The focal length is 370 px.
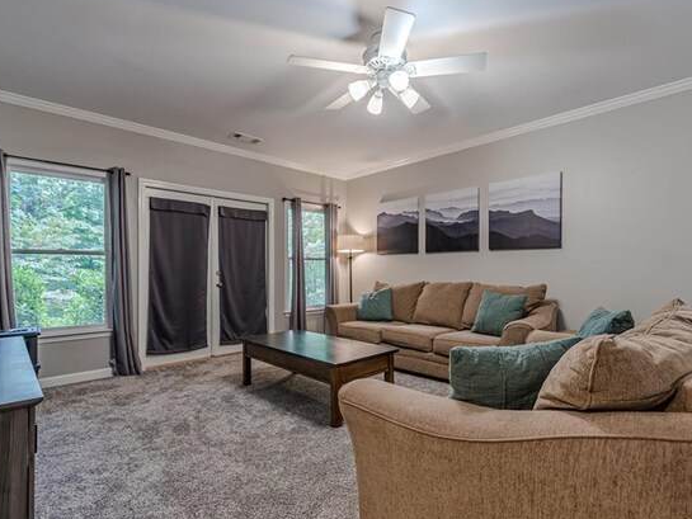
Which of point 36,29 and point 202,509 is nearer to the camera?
point 202,509

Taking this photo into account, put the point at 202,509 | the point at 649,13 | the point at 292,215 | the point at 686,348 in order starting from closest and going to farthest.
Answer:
the point at 686,348
the point at 202,509
the point at 649,13
the point at 292,215

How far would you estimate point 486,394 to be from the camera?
1.13m

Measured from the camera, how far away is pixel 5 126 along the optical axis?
3.48 m

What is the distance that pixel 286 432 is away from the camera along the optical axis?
253 cm

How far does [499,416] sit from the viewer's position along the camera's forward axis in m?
0.99

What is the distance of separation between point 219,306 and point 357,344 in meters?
2.29

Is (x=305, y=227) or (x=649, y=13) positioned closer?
(x=649, y=13)

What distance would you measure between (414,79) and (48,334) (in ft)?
13.1

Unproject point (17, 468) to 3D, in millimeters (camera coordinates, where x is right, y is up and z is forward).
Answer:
(-915, -585, 1106)

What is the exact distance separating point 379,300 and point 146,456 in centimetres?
289

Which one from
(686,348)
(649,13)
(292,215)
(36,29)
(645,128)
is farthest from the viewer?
(292,215)

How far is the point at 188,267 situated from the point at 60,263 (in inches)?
46.0

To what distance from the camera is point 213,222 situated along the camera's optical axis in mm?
4747

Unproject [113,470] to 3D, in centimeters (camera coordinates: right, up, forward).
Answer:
(-126, -115, 213)

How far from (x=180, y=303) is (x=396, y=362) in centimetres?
256

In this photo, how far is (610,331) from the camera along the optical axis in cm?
188

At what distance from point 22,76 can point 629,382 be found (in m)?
4.37

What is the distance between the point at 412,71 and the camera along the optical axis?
2418mm

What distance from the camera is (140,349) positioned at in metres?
4.15

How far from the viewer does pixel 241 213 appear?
4.96m

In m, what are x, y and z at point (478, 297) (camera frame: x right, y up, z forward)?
(1.44, -0.41, 3.97)

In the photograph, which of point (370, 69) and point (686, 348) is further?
point (370, 69)
